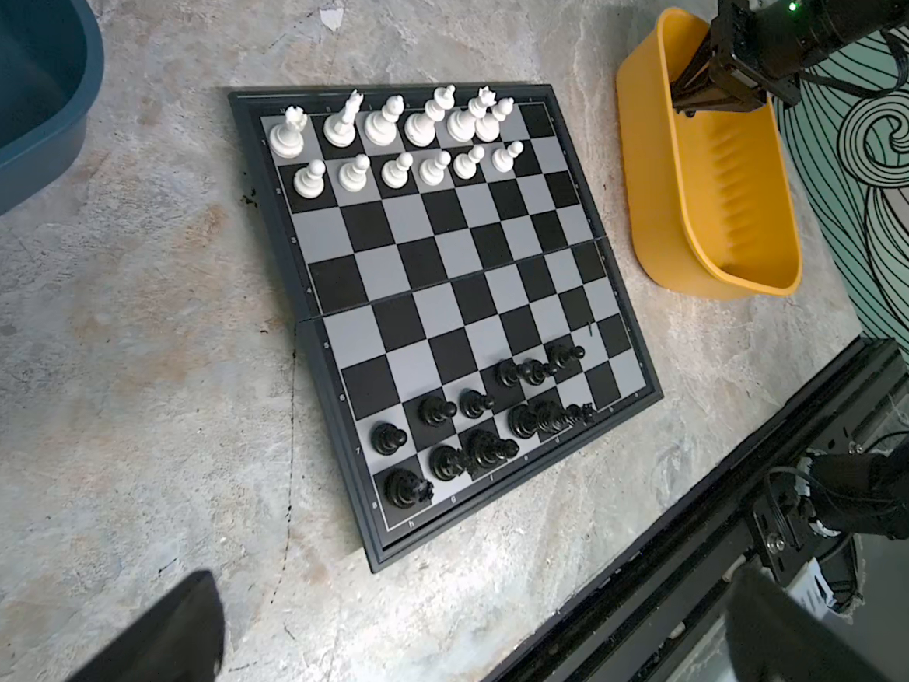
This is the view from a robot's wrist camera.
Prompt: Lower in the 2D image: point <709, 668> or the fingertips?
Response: point <709, 668>

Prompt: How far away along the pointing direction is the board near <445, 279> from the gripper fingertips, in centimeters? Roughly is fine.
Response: 23 cm

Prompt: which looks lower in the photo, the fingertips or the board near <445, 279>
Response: the fingertips

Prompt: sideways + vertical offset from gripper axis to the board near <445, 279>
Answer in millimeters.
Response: 13 mm left, then 53 mm down

